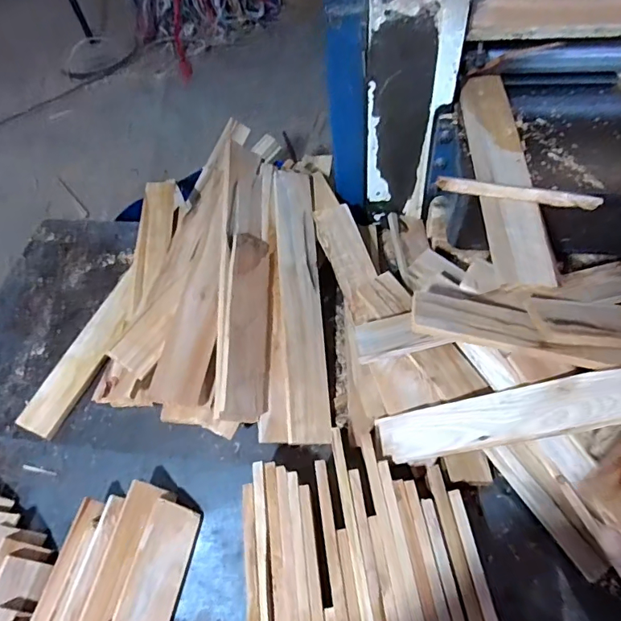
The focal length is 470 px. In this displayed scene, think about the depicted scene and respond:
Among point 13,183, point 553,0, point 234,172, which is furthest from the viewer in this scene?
point 13,183

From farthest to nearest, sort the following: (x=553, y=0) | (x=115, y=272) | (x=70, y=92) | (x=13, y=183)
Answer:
(x=70, y=92) > (x=13, y=183) > (x=115, y=272) > (x=553, y=0)

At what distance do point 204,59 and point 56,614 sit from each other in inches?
100.11

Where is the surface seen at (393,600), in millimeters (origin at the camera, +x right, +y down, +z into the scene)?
(96, 334, 543)

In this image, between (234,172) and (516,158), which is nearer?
(516,158)

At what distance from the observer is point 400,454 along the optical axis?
0.648 m

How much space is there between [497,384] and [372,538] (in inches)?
10.21

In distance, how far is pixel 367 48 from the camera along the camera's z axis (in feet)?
2.177

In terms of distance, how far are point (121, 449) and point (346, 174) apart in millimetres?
604

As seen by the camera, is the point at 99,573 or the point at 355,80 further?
the point at 355,80

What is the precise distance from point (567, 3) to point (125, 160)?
193.8 cm

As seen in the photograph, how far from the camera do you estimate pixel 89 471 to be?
0.718m

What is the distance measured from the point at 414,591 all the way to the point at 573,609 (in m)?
0.202

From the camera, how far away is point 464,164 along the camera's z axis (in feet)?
2.172

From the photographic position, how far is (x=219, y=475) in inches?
27.74

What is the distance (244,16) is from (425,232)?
2.224 metres

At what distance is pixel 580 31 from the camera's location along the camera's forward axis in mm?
633

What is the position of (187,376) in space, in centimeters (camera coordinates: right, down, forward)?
(-17.4, 9.4, 67.0)

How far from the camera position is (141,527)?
64.2cm

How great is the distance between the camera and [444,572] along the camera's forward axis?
1.819 ft

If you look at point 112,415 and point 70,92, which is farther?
point 70,92

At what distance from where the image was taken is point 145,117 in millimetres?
2272

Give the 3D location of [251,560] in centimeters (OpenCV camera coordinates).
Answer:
(-7.3, 30.7, 58.0)
